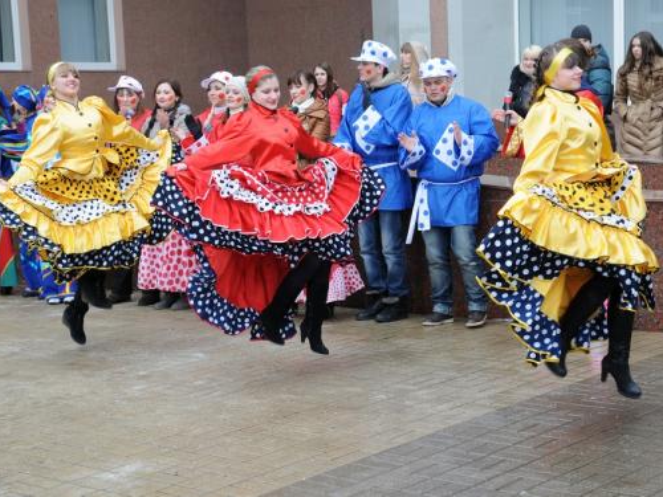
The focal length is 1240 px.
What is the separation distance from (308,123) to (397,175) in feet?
6.06

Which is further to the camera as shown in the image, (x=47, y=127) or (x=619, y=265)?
(x=47, y=127)

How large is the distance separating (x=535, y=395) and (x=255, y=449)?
5.97ft

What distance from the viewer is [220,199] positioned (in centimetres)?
805

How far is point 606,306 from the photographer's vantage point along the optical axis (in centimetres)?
729

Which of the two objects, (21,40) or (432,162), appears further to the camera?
(21,40)

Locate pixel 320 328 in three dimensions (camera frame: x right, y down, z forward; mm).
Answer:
(-77, 547, 8507)

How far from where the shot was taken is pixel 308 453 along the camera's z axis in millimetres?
6261

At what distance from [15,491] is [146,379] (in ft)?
8.01

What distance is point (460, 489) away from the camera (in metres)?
5.54

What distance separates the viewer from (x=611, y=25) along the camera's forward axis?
1548cm

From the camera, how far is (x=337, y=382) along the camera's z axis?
26.0 ft

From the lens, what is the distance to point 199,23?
58.3ft

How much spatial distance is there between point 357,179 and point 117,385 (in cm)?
217

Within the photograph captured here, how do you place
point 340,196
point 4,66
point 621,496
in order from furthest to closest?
point 4,66, point 340,196, point 621,496

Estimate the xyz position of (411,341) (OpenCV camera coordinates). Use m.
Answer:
(0.60, 0.69, 9.22)

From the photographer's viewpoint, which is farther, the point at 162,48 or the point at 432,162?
the point at 162,48

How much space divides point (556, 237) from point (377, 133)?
3.48 metres

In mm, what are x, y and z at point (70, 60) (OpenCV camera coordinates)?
(-3547, -2564, 16830)

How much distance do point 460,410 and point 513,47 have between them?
32.2ft

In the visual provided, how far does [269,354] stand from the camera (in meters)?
8.93

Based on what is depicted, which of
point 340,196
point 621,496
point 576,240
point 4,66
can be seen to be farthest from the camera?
point 4,66

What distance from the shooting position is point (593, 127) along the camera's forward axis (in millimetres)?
6884
